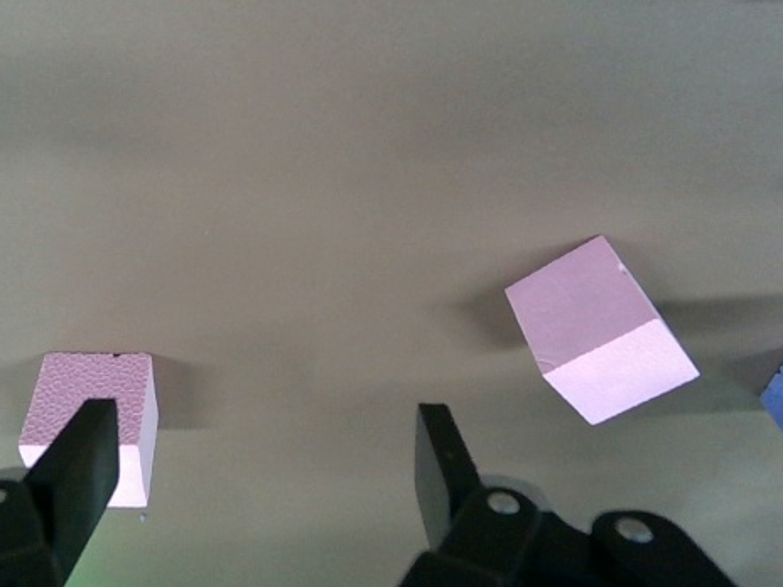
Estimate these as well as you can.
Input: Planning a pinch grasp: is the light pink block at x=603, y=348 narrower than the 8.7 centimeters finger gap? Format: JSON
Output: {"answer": true}
